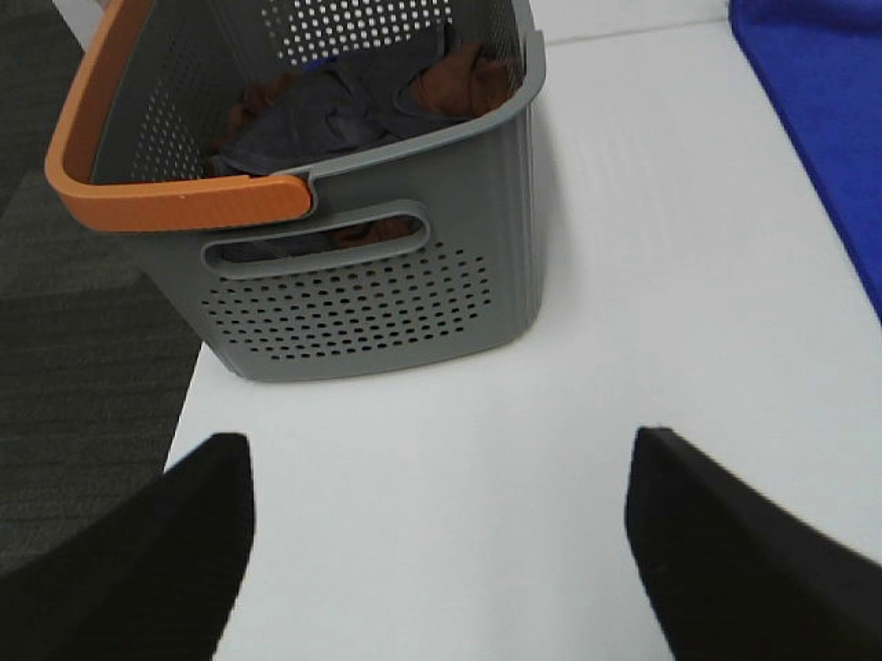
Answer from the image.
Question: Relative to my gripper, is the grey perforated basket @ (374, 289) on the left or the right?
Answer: Left

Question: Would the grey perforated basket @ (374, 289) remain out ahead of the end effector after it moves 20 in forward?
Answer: No

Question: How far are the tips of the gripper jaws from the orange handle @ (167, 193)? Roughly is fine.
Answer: Approx. 10 in

